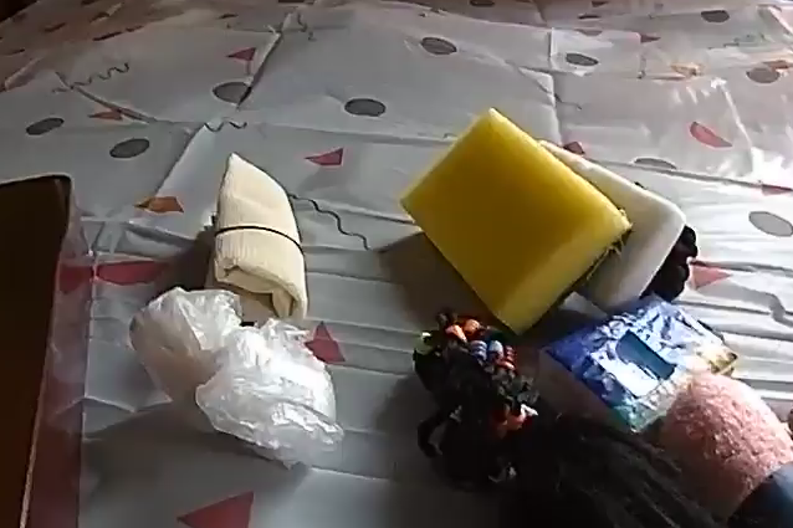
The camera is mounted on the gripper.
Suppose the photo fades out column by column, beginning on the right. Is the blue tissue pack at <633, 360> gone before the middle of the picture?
Yes

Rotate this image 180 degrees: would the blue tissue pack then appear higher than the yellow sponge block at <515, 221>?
Yes

